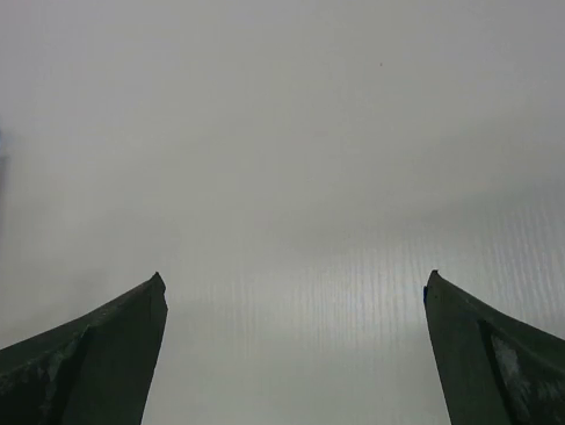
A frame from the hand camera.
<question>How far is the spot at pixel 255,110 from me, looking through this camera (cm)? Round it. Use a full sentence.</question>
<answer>The camera sees the spot at pixel 255,110 at a depth of 33 cm.</answer>
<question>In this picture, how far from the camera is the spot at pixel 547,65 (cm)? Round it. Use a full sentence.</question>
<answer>From the viewpoint of this photo, the spot at pixel 547,65 is 22 cm away.</answer>
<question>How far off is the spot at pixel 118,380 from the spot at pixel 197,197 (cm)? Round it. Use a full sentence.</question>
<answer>As the crow flies, the spot at pixel 197,197 to the spot at pixel 118,380 is 23 cm.</answer>
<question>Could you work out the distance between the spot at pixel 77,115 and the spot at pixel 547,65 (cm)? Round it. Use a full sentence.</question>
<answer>Going straight from the spot at pixel 77,115 to the spot at pixel 547,65 covers 42 cm.</answer>
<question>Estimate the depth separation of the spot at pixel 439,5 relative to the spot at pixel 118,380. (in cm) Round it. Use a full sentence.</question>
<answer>The depth of the spot at pixel 439,5 minus the depth of the spot at pixel 118,380 comes out to 14 cm.</answer>
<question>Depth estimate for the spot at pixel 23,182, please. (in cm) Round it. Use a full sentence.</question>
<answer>The image puts the spot at pixel 23,182 at a depth of 51 cm.</answer>
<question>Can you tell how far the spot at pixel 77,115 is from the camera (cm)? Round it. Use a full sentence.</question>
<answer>The distance from the camera to the spot at pixel 77,115 comes out to 47 cm.</answer>
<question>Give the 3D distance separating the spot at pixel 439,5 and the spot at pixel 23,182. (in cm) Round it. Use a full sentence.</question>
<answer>As the crow flies, the spot at pixel 439,5 to the spot at pixel 23,182 is 45 cm.</answer>
